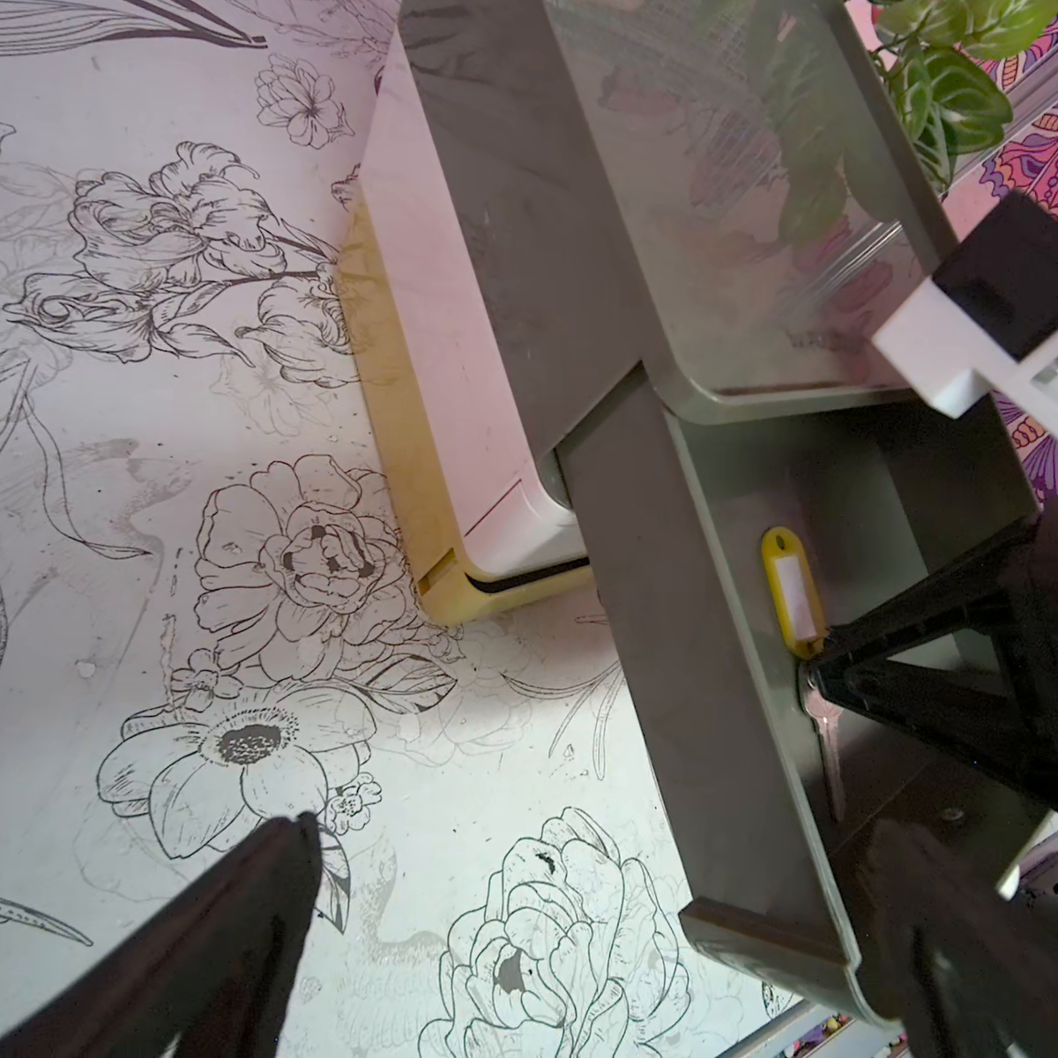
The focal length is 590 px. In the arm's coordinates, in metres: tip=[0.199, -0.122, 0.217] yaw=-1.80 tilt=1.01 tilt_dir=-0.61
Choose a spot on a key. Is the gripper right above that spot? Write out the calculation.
Key: pixel (815, 707)
Spot straight below the gripper: (350, 828)
Gap right in the picture ≈ 0.122 m
Gap up in the picture ≈ 0.038 m
Picture right, in the arm's axes = (cos(yaw), sin(yaw)) = (cos(-1.80), sin(-1.80)) = (-0.227, -0.974)
Picture up, in the arm's axes = (-sin(yaw), cos(yaw)) = (0.974, -0.227)
Move = gap right × picture right + gap up × picture up = 0.122 × (-0.227, -0.974) + 0.038 × (0.974, -0.227) = (0.009, -0.127) m
Target = tip + move = (0.199, -0.122) + (0.009, -0.127) = (0.208, -0.249) m
Distance to move = √(0.009² + (-0.127)²) = 0.127 m
Lined up (within 0.02 m)? 0.127 ≥ 0.02, so no
